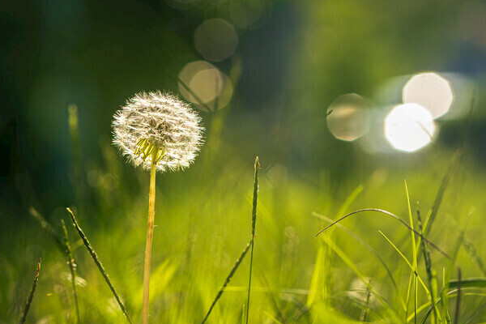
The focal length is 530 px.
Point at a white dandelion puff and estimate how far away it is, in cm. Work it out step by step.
Position in the image: (157, 131)
Endpoints: (113, 117), (201, 145)
Apparent span = sqrt((201 - 113)^2 + (145 - 117)^2) = 92 px
True span: about 4.7 cm
Distance from the camera = focal length * true span / apparent span = 530 * 4.7 / 92 = 27.1 cm
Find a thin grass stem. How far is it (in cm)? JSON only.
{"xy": [253, 243], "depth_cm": 24.1}
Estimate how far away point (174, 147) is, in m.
0.267
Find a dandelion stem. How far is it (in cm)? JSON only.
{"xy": [148, 258], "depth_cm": 24.4}
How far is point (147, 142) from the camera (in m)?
0.264
